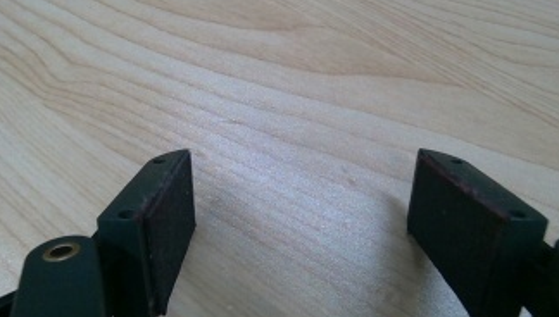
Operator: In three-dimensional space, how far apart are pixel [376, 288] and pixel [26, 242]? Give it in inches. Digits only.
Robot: 4.1
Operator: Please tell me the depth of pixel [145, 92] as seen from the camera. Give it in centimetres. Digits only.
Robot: 13.4
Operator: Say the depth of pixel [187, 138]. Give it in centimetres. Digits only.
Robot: 12.6
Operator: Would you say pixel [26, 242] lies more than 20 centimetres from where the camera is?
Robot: no
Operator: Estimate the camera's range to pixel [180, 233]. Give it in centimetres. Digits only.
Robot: 8.5
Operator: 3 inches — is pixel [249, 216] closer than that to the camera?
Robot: no
